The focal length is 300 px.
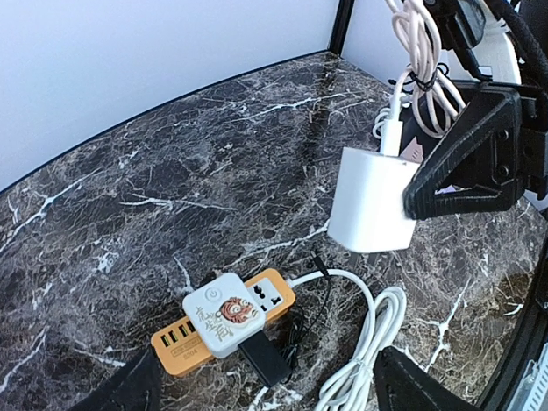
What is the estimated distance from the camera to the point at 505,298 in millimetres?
364

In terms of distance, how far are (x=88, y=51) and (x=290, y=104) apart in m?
0.383

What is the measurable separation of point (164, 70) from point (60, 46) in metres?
0.209

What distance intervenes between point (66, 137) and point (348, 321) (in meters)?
0.543

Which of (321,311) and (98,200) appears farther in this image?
(98,200)

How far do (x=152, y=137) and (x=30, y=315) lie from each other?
34.1cm

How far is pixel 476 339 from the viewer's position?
32.4 cm

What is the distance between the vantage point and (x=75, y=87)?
0.402 m

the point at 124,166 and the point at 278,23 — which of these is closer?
the point at 124,166

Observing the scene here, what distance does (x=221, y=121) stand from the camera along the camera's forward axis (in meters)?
0.514

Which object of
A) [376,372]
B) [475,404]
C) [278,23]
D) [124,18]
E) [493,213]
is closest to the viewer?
[376,372]

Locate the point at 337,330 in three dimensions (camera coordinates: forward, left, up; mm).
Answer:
(325, -74, -146)

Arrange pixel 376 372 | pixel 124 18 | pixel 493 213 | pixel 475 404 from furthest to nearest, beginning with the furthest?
1. pixel 493 213
2. pixel 124 18
3. pixel 475 404
4. pixel 376 372

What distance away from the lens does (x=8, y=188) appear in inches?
15.05

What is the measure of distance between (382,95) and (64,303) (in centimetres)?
72.2

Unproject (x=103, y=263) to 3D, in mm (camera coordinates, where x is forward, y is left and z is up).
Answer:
(338, 219, -74)

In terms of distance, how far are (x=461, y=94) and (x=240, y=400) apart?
0.328m

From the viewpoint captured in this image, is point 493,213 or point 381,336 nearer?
point 381,336

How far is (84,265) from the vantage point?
0.332 meters

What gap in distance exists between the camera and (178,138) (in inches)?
18.86

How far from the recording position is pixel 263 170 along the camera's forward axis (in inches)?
17.97

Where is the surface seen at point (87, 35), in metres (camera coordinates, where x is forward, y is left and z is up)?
(0.358, 0.292, 0.270)

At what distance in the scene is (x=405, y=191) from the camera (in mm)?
122
